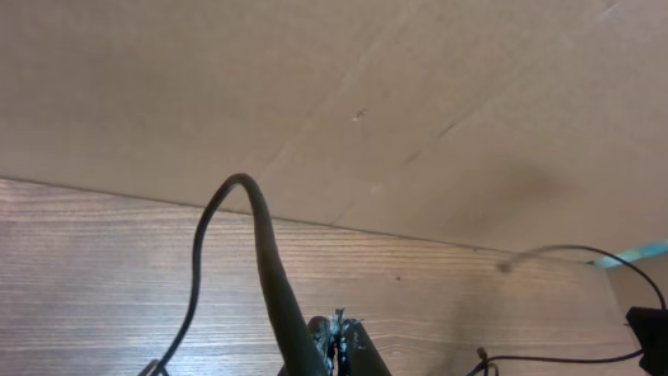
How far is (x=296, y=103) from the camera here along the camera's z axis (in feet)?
1.204

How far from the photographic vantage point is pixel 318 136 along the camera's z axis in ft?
1.359

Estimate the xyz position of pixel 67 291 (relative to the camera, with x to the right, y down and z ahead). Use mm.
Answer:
(-264, 103, 408)

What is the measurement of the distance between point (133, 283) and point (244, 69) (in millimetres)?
268

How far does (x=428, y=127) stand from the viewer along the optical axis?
417mm

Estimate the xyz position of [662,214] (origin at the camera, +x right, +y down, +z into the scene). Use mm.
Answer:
(551, 44, 675)

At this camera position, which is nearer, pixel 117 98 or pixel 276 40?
pixel 276 40

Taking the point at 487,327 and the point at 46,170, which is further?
the point at 487,327

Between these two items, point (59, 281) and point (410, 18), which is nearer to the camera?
point (410, 18)

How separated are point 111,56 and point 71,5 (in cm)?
4.4

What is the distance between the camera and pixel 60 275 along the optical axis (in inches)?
16.18

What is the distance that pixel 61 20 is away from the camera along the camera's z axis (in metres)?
0.275

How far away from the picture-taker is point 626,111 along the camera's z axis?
0.416 meters

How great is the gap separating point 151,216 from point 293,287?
7.62 inches

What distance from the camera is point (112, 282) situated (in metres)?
0.431

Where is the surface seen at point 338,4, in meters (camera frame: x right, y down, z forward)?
(0.003, -0.125, 0.281)

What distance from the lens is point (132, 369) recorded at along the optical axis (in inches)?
15.96

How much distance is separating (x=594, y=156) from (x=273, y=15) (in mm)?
422

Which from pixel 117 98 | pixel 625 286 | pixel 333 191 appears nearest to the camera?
pixel 117 98

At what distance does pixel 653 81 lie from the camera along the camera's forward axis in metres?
0.378

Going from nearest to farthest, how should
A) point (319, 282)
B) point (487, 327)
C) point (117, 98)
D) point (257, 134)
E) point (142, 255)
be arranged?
point (117, 98), point (257, 134), point (142, 255), point (319, 282), point (487, 327)

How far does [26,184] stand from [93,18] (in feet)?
0.822

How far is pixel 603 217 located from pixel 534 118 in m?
0.376
